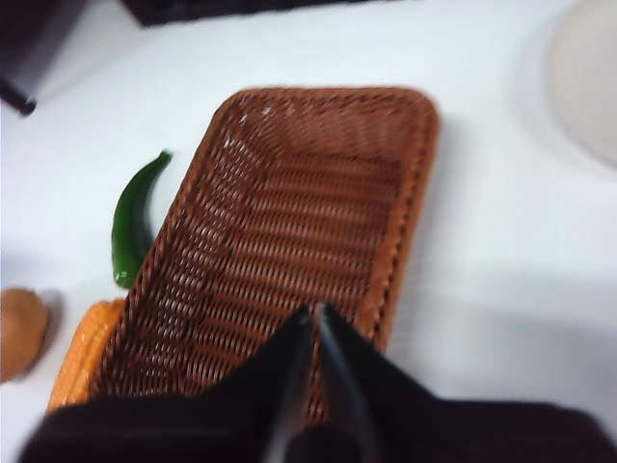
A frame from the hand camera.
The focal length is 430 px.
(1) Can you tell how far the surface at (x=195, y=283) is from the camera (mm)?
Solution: 351 millimetres.
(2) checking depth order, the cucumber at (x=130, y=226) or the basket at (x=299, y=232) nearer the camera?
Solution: The basket.
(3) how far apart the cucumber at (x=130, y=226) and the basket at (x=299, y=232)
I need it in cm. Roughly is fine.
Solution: 17 centimetres.
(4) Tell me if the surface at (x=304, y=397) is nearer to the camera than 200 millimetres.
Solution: Yes.
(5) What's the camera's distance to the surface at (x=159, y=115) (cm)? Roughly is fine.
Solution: 51 centimetres.
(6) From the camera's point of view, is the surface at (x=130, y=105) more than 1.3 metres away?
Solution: No.
